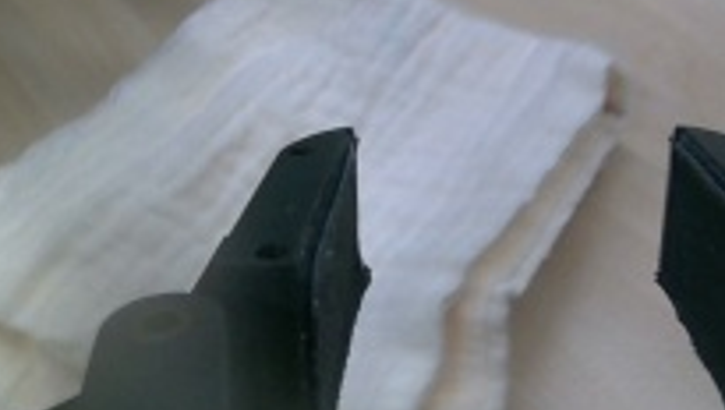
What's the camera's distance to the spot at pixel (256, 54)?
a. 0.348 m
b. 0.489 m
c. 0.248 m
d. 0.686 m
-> c. 0.248 m
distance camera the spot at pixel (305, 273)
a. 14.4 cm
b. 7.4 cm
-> b. 7.4 cm
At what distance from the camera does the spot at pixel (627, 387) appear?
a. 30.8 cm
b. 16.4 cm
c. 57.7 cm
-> b. 16.4 cm
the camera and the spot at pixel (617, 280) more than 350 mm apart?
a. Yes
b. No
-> b. No
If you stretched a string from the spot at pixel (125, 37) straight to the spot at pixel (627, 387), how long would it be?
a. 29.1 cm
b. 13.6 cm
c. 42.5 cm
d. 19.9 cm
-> d. 19.9 cm
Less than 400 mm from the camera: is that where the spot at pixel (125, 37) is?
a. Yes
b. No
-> a. Yes
